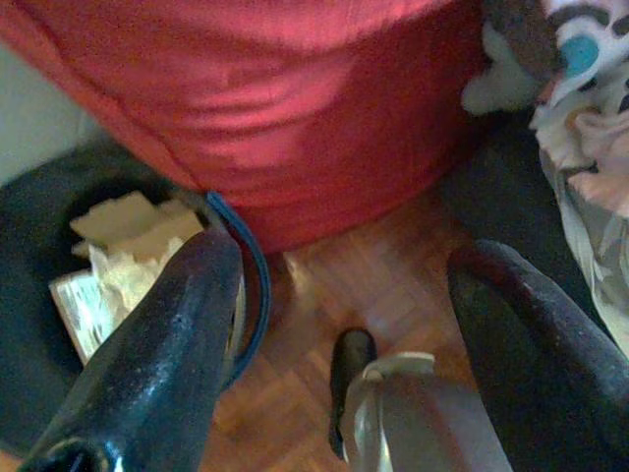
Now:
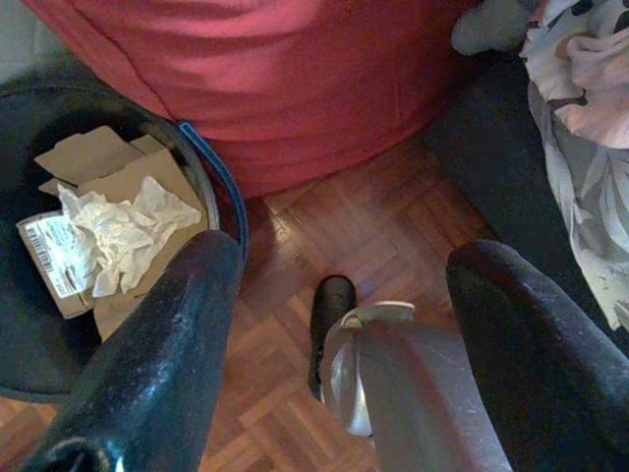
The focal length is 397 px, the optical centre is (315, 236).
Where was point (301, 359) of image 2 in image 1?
[321, 414]
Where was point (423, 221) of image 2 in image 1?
[440, 272]
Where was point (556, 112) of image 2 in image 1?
[569, 180]
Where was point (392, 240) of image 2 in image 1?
[411, 291]
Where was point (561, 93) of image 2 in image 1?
[573, 163]
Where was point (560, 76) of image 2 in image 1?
[571, 146]
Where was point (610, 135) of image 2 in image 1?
[625, 206]
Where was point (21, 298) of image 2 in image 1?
[49, 357]
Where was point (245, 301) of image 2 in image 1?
[265, 355]
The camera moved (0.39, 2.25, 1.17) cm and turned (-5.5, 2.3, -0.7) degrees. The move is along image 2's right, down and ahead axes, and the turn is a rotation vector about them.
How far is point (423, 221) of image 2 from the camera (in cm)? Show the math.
Match in image 1: (440, 272)
Lens distortion: small
Without the rotation = (440, 272) rotated by (5.5, -2.3, 0.7) degrees = (422, 235)
Disparity in y = 235 - 221 = 14 px
Pixels from centre = 235 - 236 = -1 px
Depth = (focal length · move down - pixels from centre · move ahead) / disparity = (397 · 2.25 - (-1) · 1.17) / 14 = (893.25 - (-1.17)) / 14 = 894.42 / 14 = 63.9 cm
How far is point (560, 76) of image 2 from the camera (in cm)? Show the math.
Match in image 1: (571, 146)
Lens distortion: small
Without the rotation = (571, 146) rotated by (5.5, -2.3, 0.7) degrees = (557, 111)
Disparity in y = 111 - 76 = 35 px
Pixels from centre = 111 - 236 = -125 px
Depth = (focal length · move down - pixels from centre · move ahead) / disparity = (397 · 2.25 - (-125) · 1.17) / 35 = (893.25 - (-146.25)) / 35 = 1039.5 / 35 = 29.7 cm
